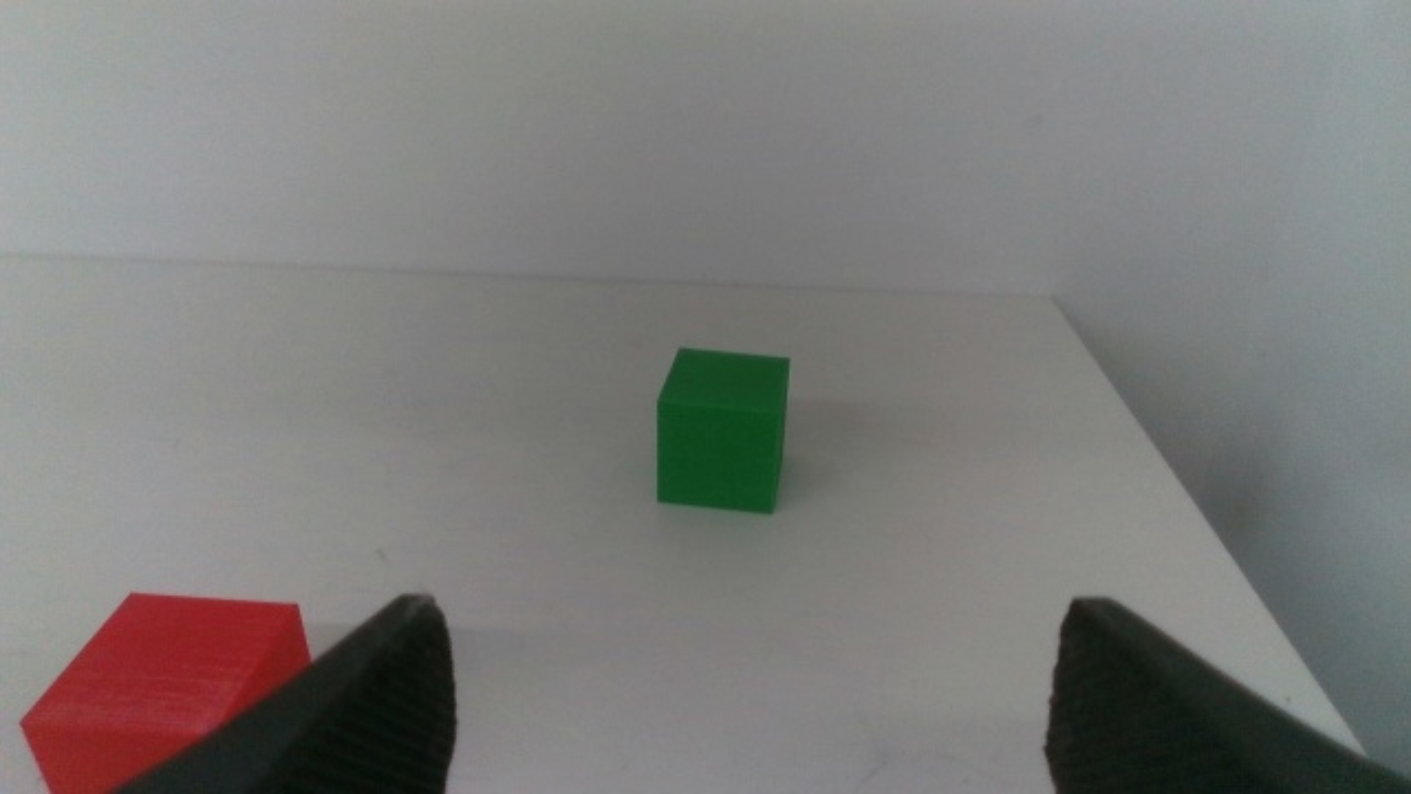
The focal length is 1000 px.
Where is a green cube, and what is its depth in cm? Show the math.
Location: (726, 431)
Opposite edges: (713, 509), (726, 351)
Span in pixels = √((726 − 713)² + (509 − 351)²) = 159 px
Actual span ≈ 7.1 cm
Depth = focal length × actual span / span in pixels = 1000 × 7.1 / 159 = 44.7 cm
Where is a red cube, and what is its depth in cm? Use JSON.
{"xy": [166, 689], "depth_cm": 26.7}
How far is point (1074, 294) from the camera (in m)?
0.646
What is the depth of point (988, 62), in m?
0.575
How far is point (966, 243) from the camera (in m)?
0.630
